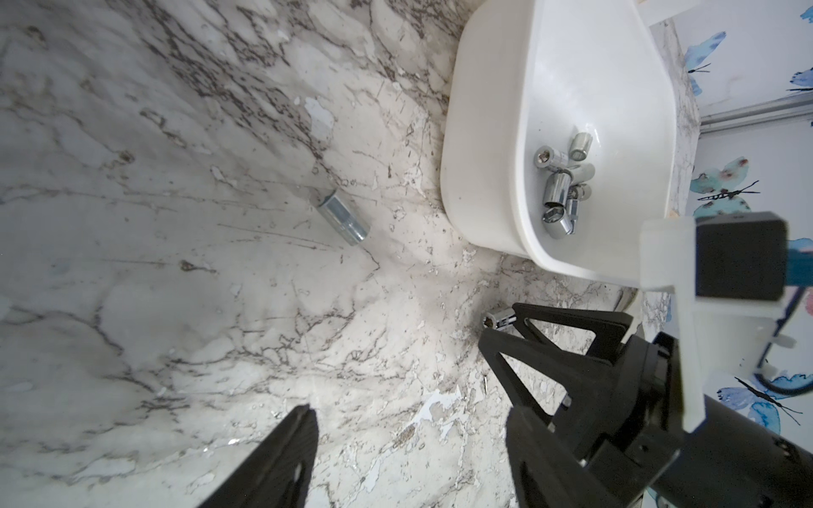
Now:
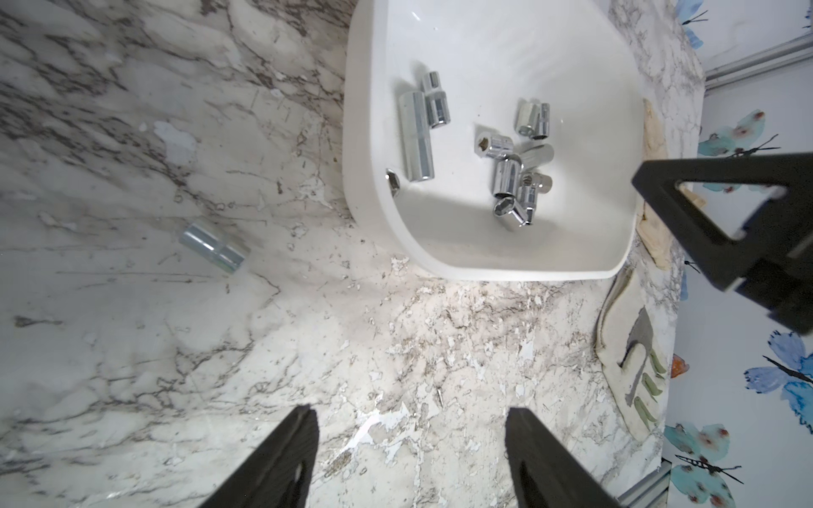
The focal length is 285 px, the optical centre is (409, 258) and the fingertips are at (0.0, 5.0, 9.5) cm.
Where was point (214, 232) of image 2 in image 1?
[344, 205]
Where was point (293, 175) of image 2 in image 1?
[400, 162]
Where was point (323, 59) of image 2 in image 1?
[433, 61]
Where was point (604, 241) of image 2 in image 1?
[631, 256]
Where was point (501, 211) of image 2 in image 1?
[548, 219]
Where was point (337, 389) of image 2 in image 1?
[411, 365]
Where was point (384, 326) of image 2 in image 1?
[451, 311]
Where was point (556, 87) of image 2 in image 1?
[602, 115]
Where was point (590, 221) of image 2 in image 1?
[619, 236]
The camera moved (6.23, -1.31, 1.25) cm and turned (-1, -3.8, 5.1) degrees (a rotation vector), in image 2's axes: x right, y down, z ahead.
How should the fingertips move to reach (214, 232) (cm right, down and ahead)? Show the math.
Same point in image 1: (344, 205)
Lens distortion: small
With the camera's turn undone = (344, 205) rotated by (1, 3.8, -5.1) degrees = (359, 206)
Parallax in x = 359 - 214 = 145 px
Pixels from centre = 359 - 409 = -50 px
Depth = (focal length * move right - pixels from centre * move ahead) / parallax = (285 * 6.23 - (-50) * 1.25) / 145 = (1775.55 - (-62.5)) / 145 = 1838.05 / 145 = 12.7 cm
Right of the camera = (x - centre x) * depth / focal length = (214 - 409) * 12.7 / 285 = -8.7 cm
Down from the camera = (y - centre y) * depth / focal length = (232 - 258) * 12.7 / 285 = -1.2 cm
From the fingertips = (right, down, depth) - fingertips = (-8.7, -1.2, 12.7) - (0.0, 5.0, 9.5) = (-8.7, -6.2, 3.2) cm
If I closed now, would that point be between the fingertips? no
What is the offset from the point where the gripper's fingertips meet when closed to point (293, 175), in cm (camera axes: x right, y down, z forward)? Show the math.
Same point in image 1: (400, 162)
Lens distortion: small
With the camera's turn undone = (400, 162) rotated by (1, 3.8, -5.1) degrees = (410, 157)
Parallax in x = 410 - 293 = 117 px
Pixels from centre = 410 - 409 = 1 px
Depth = (focal length * move right - pixels from centre * move ahead) / parallax = (285 * 6.23 - 1 * 1.25) / 117 = (1775.55 - 1.25) / 117 = 1774.3 / 117 = 15.2 cm
Right of the camera ~ -6.2 cm
Down from the camera ~ -4.2 cm
From the fingertips = (right, down, depth) - fingertips = (-6.2, -4.2, 15.2) - (0.0, 5.0, 9.5) = (-6.2, -9.2, 5.7) cm
If I closed now, would that point be between the fingertips? no
